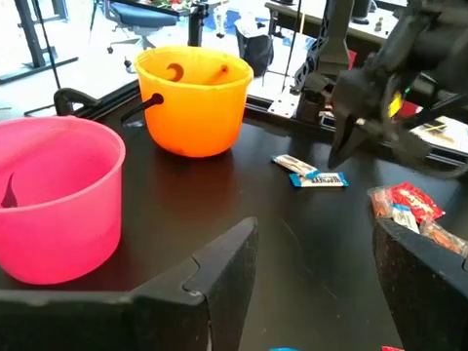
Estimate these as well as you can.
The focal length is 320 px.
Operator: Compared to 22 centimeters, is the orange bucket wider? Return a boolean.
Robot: False
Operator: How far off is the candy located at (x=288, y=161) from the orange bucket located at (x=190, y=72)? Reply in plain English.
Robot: As the crow flies, the orange bucket located at (x=190, y=72) to the candy located at (x=288, y=161) is 23.4 centimeters.
